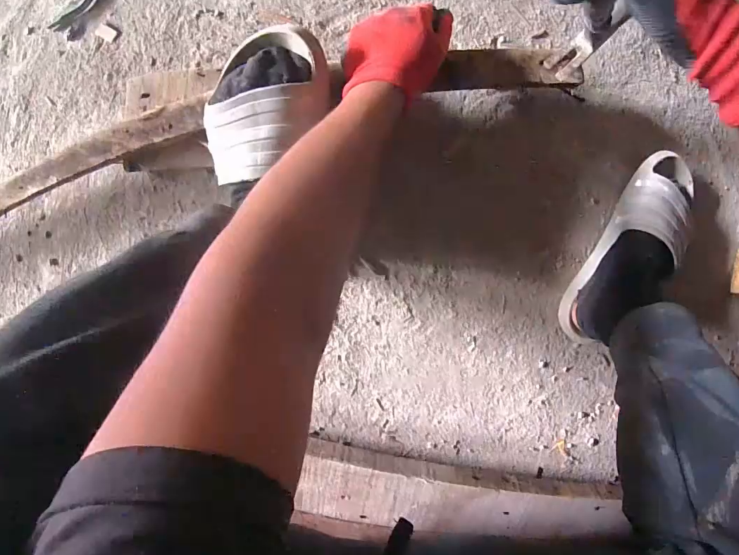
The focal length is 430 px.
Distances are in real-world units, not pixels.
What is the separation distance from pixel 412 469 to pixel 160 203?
486 millimetres

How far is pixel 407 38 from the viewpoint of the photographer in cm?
36.3

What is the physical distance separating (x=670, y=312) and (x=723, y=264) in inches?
12.47

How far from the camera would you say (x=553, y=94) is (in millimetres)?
482

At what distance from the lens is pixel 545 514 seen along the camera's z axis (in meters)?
0.508

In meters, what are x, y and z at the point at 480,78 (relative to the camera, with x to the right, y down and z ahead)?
(0.109, -0.211, 0.410)

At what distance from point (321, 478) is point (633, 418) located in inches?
15.31

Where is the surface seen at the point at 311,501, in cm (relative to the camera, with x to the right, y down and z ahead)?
(-8.7, 29.9, 52.7)

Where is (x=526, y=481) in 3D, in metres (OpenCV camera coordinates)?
(0.219, 0.290, 0.537)

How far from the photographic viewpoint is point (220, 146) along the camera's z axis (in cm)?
40.4

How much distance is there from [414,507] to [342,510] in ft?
0.322

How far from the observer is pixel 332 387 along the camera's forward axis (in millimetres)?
568

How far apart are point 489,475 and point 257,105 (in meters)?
0.541

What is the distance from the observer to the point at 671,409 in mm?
251

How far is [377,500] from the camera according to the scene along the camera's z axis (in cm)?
51.9

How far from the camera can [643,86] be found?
0.467m

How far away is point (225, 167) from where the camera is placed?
1.371 ft
